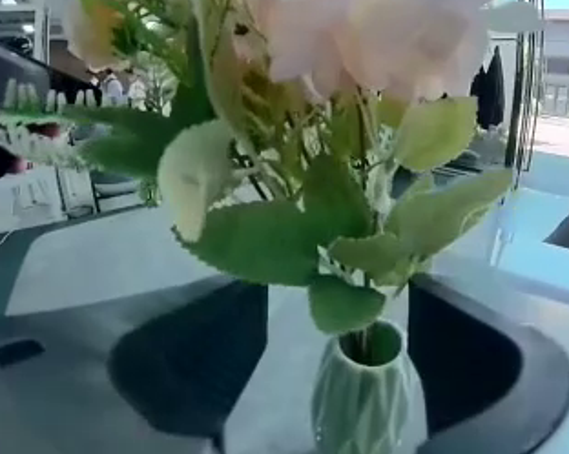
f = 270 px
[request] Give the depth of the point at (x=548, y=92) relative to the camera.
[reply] 1.80 metres.
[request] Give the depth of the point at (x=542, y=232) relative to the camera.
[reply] 1.62 metres.
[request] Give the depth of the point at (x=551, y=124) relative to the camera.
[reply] 1.92 metres.
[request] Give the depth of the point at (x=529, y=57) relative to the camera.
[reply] 1.72 metres.
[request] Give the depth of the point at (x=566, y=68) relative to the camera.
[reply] 1.55 metres.
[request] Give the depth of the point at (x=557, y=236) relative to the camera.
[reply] 0.45 metres.
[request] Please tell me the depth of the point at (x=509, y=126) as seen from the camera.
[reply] 2.18 metres.
